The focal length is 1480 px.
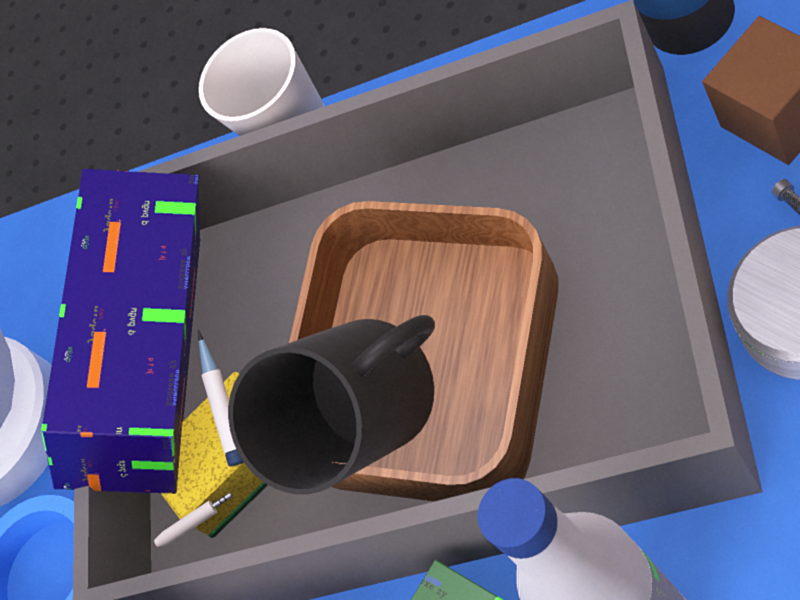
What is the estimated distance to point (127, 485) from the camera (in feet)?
2.988

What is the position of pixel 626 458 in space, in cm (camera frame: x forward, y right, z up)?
(77.7, 11.9, -8.3)

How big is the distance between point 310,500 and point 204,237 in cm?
23.0

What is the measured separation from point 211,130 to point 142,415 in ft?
3.789

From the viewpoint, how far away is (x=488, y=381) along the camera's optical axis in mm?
891

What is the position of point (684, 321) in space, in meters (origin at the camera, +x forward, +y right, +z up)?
(0.878, 0.169, -0.013)

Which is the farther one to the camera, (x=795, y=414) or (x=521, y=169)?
(x=521, y=169)

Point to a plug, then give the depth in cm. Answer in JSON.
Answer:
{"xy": [190, 521], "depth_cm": 90.5}

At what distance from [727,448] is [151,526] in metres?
0.398

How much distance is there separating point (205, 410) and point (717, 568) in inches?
13.16

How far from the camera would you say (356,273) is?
945 mm

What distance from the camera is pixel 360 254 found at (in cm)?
94.9

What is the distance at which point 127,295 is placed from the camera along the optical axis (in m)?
0.918

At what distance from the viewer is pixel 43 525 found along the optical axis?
100.3 cm

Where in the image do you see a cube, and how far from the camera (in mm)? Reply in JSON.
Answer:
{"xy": [760, 89], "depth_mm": 866}

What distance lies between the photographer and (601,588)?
664 millimetres

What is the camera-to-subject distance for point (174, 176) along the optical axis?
977 mm

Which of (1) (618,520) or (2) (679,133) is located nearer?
(1) (618,520)

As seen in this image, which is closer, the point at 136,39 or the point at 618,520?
the point at 618,520
